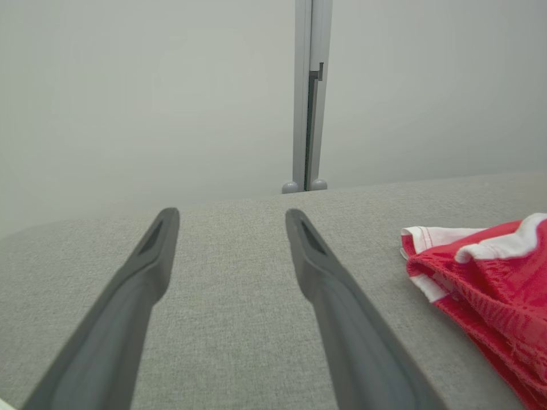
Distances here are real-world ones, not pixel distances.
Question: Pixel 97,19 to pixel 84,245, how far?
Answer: about 419 millimeters

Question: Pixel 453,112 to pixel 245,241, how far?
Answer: about 616 millimeters

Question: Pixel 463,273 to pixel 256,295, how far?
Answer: about 143 millimeters

